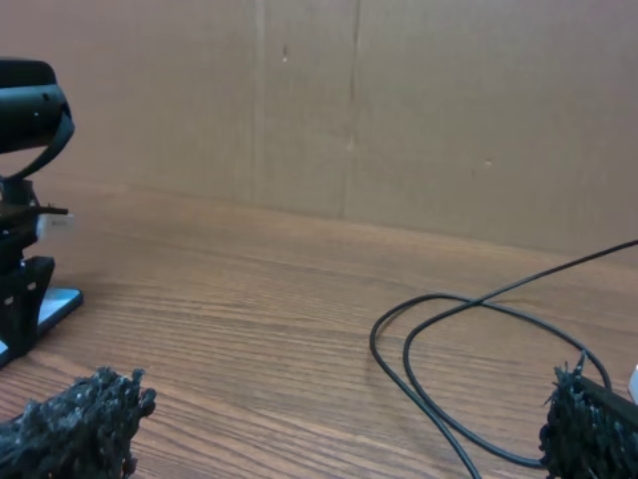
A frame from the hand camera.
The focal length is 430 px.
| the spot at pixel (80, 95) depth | 72.3 centimeters |
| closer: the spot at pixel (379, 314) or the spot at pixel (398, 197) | the spot at pixel (379, 314) |
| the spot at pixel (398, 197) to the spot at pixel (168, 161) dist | 37.8 centimeters |
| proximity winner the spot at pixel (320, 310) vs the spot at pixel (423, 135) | the spot at pixel (320, 310) |
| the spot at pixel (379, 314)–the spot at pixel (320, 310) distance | 6.0 centimeters |
